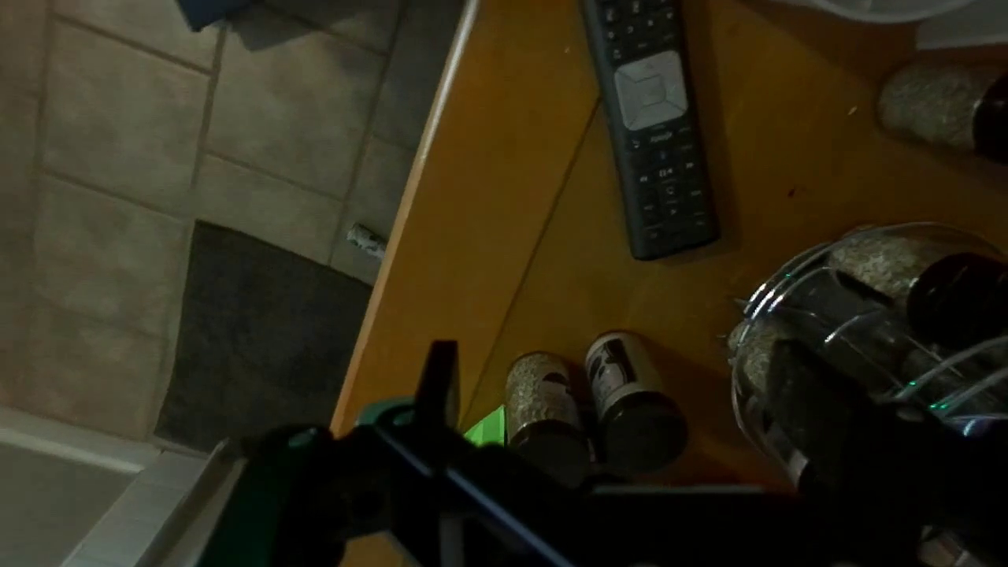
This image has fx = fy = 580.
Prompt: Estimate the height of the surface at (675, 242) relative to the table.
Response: It's 2.8 centimetres up.

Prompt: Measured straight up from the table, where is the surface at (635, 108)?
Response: Its height is 2.7 centimetres.

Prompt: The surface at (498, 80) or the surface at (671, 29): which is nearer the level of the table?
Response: The surface at (498, 80) is lower.

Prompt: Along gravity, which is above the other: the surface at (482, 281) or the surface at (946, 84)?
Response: It's the surface at (946, 84).

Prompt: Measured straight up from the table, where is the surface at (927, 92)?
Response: It's 3.8 centimetres up.

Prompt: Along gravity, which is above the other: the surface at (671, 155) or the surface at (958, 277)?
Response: It's the surface at (958, 277).

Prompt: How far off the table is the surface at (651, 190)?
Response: It's 2.8 centimetres up.

